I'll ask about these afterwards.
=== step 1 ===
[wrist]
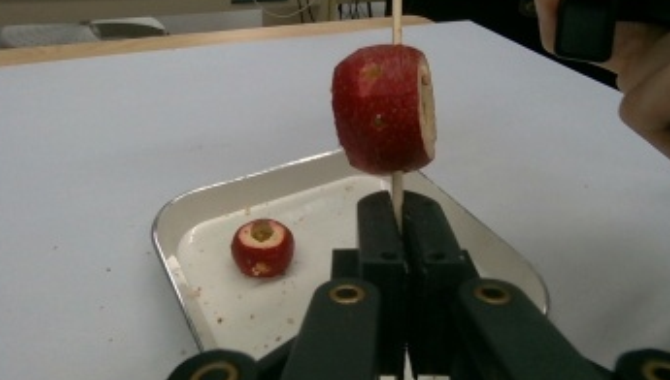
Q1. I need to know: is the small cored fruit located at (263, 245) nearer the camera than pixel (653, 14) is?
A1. no

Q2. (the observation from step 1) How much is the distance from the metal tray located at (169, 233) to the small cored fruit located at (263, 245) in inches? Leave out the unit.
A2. 2.0

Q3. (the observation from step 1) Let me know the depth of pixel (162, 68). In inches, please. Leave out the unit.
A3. 14.9

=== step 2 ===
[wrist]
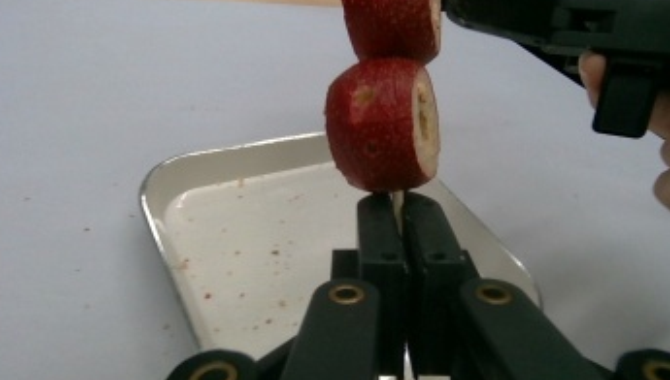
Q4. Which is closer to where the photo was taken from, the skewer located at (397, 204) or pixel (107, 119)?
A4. skewer located at (397, 204)

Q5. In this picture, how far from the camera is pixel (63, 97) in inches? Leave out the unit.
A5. 9.9

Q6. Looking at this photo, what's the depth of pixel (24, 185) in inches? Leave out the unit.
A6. 7.8

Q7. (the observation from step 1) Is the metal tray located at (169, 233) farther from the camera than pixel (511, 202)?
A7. no

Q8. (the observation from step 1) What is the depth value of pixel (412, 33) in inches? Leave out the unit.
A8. 20.5

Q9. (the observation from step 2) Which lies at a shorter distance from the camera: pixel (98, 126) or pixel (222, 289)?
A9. pixel (222, 289)

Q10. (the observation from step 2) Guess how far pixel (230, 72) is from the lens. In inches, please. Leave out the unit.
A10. 12.4

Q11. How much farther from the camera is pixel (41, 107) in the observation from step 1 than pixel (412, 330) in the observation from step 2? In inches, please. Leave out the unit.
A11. 9.0

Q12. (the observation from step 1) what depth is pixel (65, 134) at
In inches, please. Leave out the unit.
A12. 11.3

